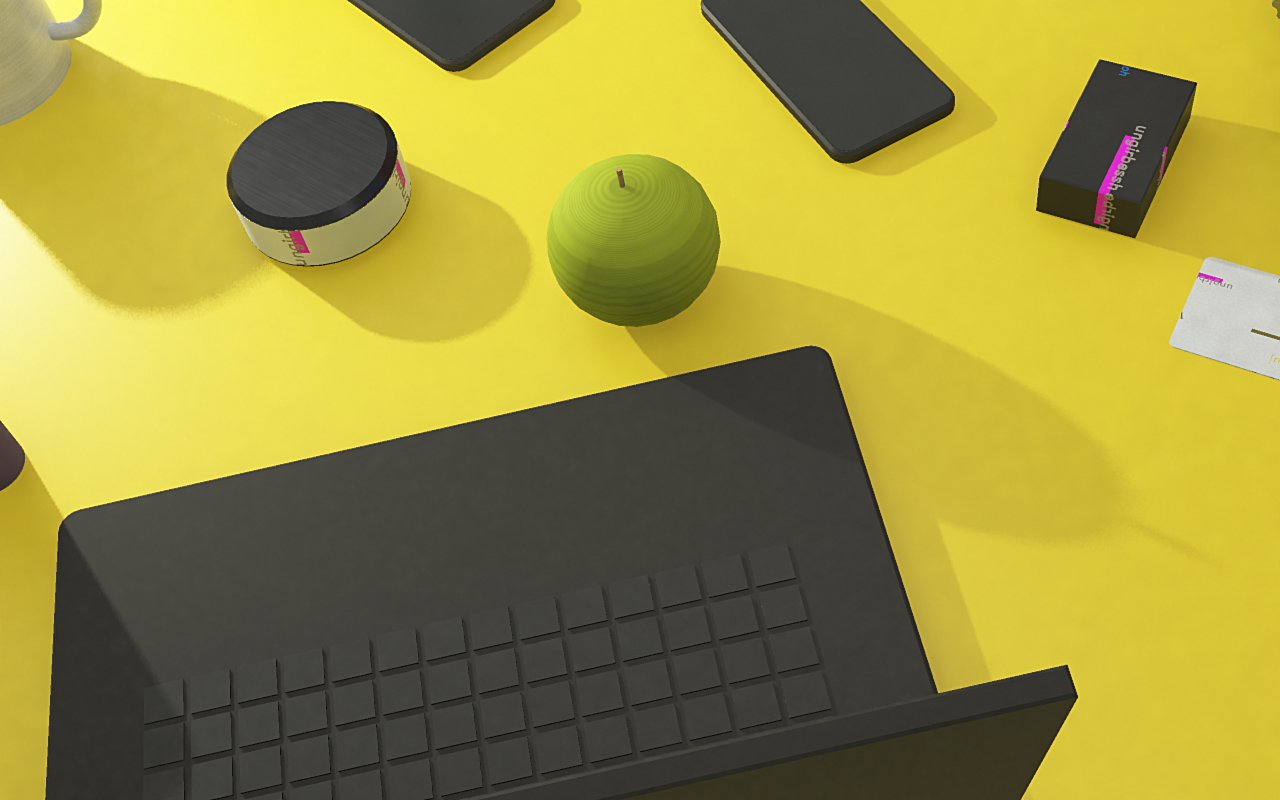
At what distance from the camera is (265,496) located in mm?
684

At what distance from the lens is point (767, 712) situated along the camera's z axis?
595 mm

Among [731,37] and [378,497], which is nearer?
[378,497]

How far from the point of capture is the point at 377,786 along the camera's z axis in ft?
1.963

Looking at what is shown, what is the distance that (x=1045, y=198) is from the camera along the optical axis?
72.4 centimetres

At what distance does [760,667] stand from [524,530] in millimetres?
117

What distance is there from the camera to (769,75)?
2.618 ft

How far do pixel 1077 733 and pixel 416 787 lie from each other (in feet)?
0.808

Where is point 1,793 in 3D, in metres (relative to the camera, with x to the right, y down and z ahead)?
(-0.253, 0.156, 0.632)

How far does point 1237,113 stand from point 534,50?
1.161 ft

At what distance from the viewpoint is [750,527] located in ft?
2.111

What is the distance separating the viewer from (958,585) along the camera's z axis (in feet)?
2.065

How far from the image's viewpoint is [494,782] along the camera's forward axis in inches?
23.35

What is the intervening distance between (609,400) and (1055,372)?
0.192m

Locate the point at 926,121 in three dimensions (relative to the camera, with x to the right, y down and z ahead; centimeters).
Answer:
(13.8, -13.5, 76.9)

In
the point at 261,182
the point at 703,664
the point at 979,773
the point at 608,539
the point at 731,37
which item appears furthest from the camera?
the point at 731,37

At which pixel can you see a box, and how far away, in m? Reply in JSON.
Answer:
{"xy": [1116, 148], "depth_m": 0.718}

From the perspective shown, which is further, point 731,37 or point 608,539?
point 731,37
